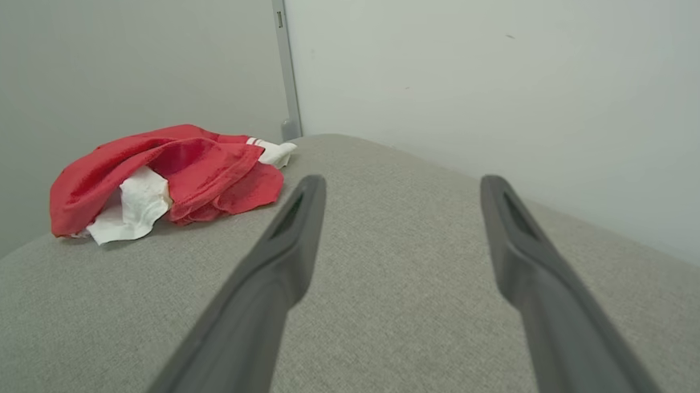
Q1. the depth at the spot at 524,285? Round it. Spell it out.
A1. eight centimetres

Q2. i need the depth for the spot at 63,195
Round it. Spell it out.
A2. forty-four centimetres

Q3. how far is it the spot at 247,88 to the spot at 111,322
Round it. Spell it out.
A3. seventy-one centimetres

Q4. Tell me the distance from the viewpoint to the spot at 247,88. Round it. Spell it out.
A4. ninety-six centimetres

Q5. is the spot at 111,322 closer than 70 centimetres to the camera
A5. yes

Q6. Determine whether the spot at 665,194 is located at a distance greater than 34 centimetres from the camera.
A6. yes

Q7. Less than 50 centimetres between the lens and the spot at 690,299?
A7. yes

